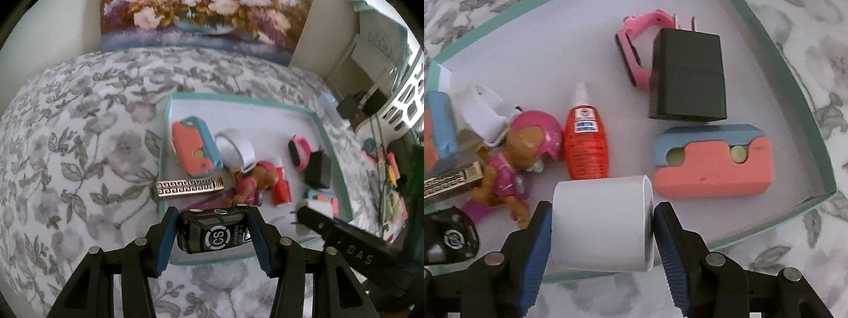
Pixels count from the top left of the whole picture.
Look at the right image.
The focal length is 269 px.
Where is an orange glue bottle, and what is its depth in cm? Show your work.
Position in the image: (586, 142)
Edge pixels: (563, 134), (605, 130)
Size in the image = sqrt((605 - 563)^2 + (134 - 130)^2) = 42 px
True size: about 2.7 cm
Depth = focal length * true size / size in the image = 269 * 2.7 / 42 = 17.3 cm
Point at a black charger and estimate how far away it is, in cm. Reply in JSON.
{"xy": [688, 74], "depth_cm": 13.8}
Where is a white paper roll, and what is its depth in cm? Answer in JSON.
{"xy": [602, 233], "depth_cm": 10.5}
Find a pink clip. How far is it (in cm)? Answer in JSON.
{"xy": [630, 52], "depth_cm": 17.6}
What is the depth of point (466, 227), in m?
0.14
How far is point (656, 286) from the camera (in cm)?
14.7
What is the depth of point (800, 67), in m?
0.15
